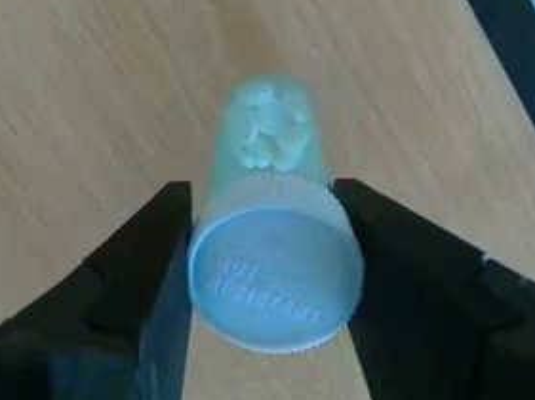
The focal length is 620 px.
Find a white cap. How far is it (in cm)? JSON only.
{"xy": [273, 256], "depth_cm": 8.5}
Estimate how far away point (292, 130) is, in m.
0.126
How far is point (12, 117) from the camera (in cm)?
14.4
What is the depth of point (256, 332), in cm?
8.9
